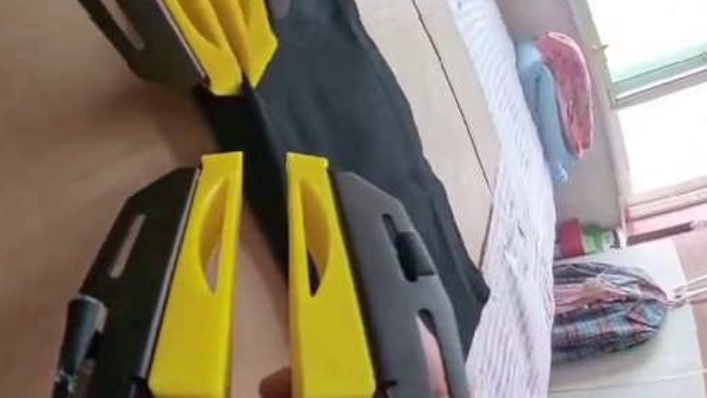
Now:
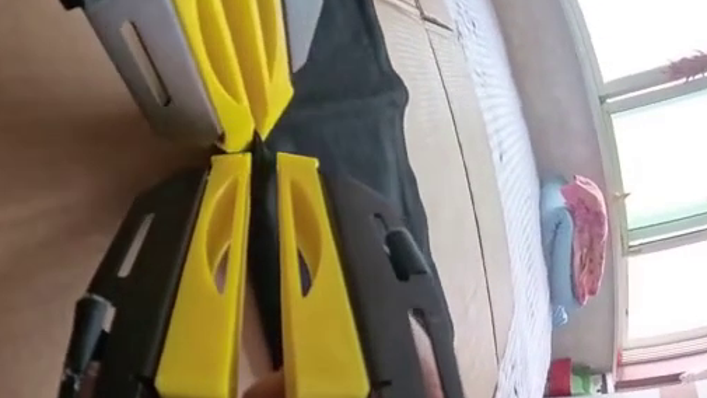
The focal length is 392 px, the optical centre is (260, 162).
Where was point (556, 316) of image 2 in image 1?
[554, 173]
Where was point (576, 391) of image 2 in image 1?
[589, 249]
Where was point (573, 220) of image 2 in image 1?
[552, 73]
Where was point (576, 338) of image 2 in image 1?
[579, 197]
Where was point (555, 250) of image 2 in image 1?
[540, 106]
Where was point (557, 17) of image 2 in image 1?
out of view
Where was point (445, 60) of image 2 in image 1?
out of view
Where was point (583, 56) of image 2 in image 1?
out of view
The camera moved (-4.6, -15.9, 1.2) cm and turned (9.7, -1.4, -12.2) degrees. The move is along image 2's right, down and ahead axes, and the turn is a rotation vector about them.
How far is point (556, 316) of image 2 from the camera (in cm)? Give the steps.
Match in image 1: (554, 173)
Lens distortion: too large to triangulate
Depth by eye ~ 200.3 cm
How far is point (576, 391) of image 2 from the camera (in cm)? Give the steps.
Match in image 1: (589, 249)
Lens distortion: too large to triangulate
Depth by eye ~ 215.6 cm
